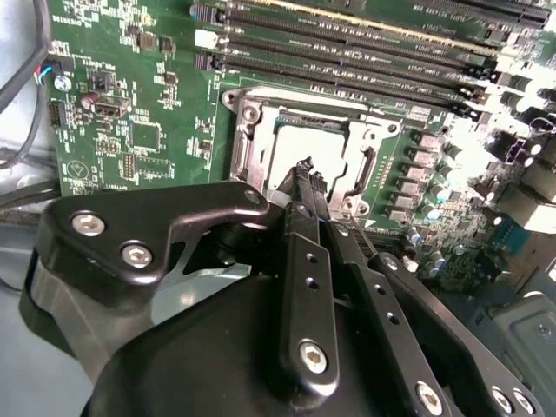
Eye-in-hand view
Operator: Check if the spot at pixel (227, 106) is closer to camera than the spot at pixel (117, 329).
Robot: No.
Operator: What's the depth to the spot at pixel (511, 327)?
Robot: It's 20.8cm away.
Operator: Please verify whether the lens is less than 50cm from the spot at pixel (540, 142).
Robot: Yes.
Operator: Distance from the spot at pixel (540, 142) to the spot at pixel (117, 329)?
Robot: About 24.1cm, straight-line.
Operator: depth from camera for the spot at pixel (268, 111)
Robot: It's about 18.4cm away.
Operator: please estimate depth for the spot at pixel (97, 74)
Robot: 17.6cm from the camera.
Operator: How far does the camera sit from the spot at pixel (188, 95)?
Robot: I'd say 18.5cm.
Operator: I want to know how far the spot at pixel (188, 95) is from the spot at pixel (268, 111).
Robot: Around 4.4cm.
